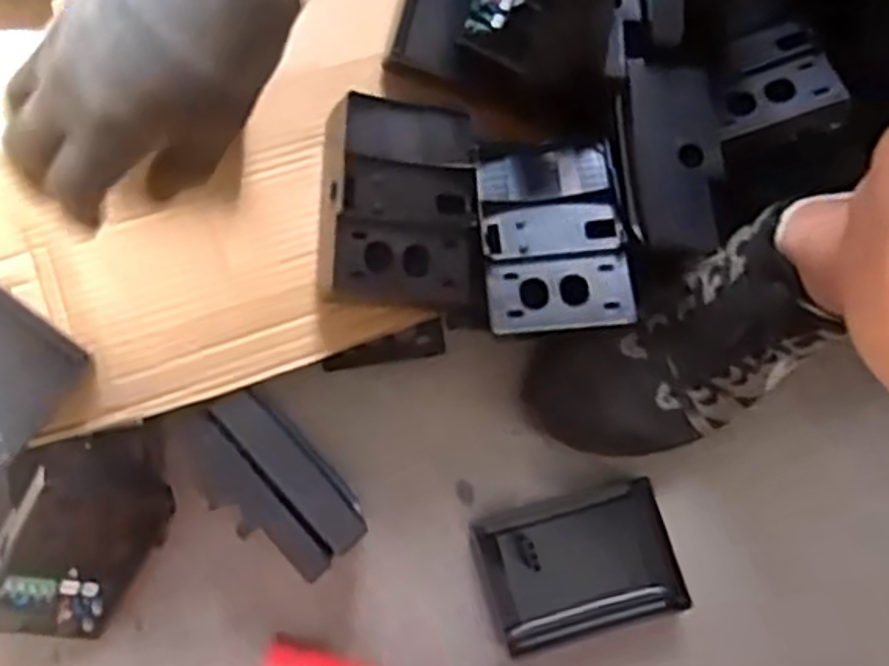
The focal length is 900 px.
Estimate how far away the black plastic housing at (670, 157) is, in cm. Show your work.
Edge pixels: (663, 64), (679, 252)
Actual size ≈ 11.9 cm
Apparent size = √((679 - 663)² + (252 - 64)²) = 189 px
Distance = focal length · actual size / apparent size = 900 · 11.9 / 189 = 56.7 cm
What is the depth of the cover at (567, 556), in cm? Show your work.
Edge pixels: (482, 591), (670, 539)
Actual size ≈ 13.5 cm
Apparent size = √((670 - 482)² + (591 - 539)²) = 195 px
Distance = focal length · actual size / apparent size = 900 · 13.5 / 195 = 62.3 cm
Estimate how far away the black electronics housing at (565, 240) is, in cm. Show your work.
Edge pixels: (543, 147), (564, 331)
Actual size ≈ 11.7 cm
Apparent size = √((564 - 543)² + (331 - 147)²) = 185 px
Distance = focal length · actual size / apparent size = 900 · 11.7 / 185 = 56.9 cm
